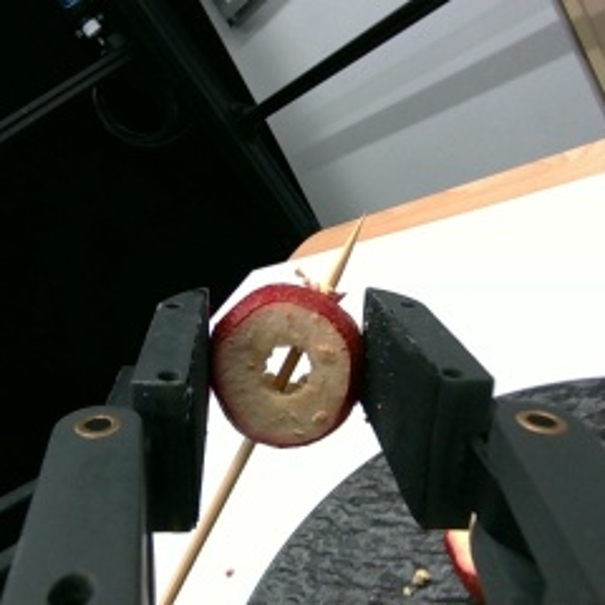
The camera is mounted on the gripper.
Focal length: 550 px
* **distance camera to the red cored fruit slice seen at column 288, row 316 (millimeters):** 88
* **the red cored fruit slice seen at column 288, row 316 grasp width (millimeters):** 24
